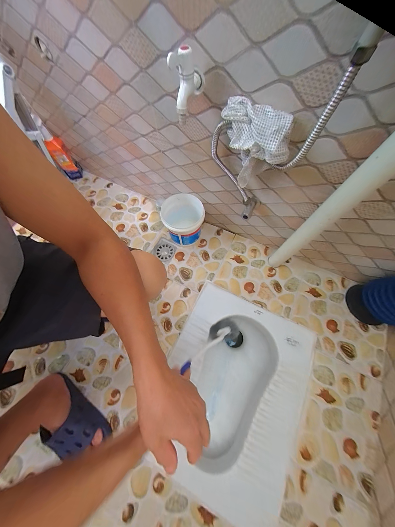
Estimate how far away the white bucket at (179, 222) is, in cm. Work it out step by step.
Edges: (182, 193), (182, 245)
Physical size: about 20.5 cm
Apparent size = 245 - 193 = 52 px
Focal length: about 170 px
Distance = focal length * physical size / apparent size = 170 * 20.5 / 52 = 67.0 cm
